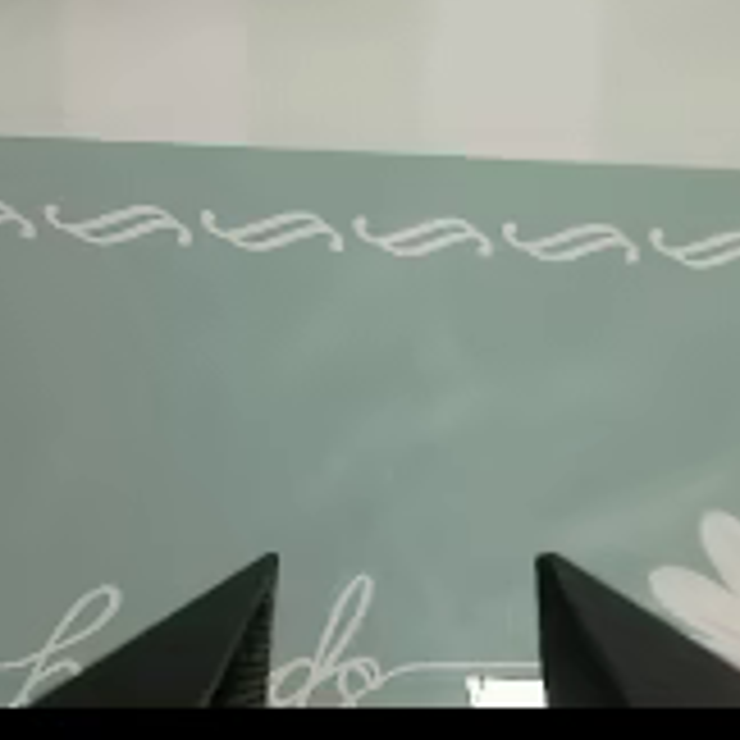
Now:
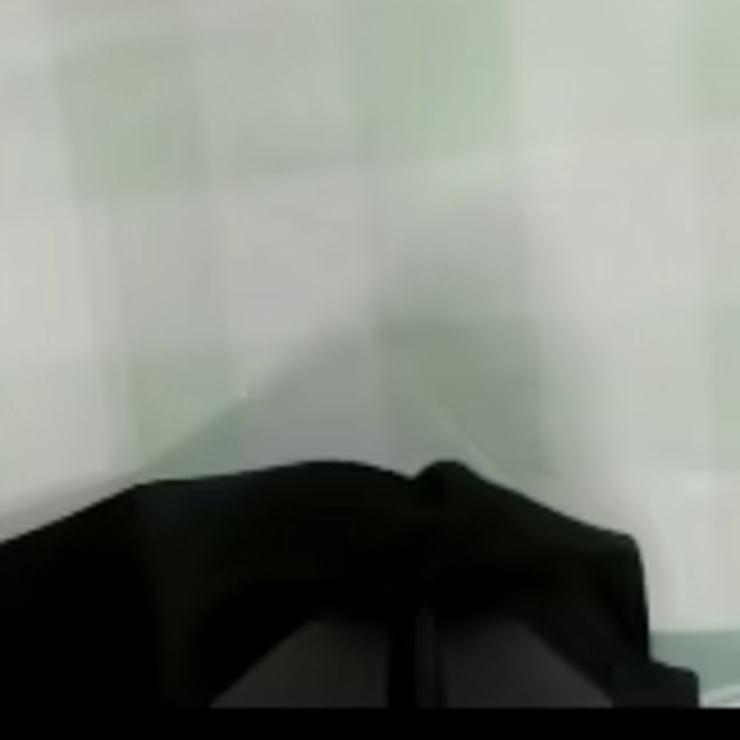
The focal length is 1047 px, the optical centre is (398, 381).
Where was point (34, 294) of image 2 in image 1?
out of view
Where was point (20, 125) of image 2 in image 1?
out of view
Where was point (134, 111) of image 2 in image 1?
out of view
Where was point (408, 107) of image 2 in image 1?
out of view
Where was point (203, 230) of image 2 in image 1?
out of view
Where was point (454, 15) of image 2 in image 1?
out of view
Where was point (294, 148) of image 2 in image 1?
out of view
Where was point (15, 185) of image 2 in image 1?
out of view
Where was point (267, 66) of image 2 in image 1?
out of view
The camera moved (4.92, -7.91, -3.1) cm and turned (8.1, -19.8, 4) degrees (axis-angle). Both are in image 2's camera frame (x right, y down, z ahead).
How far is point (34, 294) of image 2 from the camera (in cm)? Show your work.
Same point in image 1: out of view, so can't triangulate
Depth by eye ≈ 29.4 cm
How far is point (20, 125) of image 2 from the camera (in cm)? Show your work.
Same point in image 1: out of view, so can't triangulate
Depth by eye ≈ 28.6 cm
